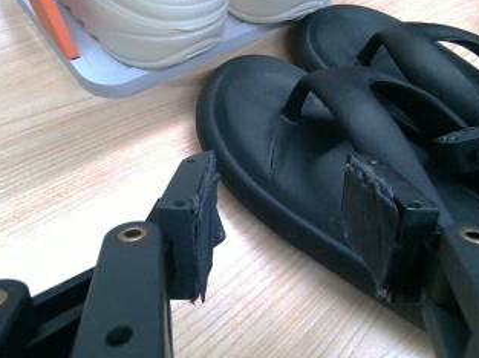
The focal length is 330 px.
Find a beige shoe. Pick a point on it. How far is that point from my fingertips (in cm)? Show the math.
Where the fingertips would meet: at (278, 193), depth ≈ 11.2 cm
Beige shoe: at (153, 26), depth ≈ 18.3 cm
Forward = object depth − fingertip depth = 18.3 − 11.2 = 7.1 cm
Right of the fingertips ≈ -6.2 cm
Down from the fingertips ≈ -8.8 cm
Total distance = √(forward² + right² + down²) = √(7.1² + (-6.2)² + (-8.8)²) = 12.9 cm
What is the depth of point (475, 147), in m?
0.165
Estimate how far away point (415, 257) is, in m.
0.078
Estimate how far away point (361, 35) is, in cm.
26.1
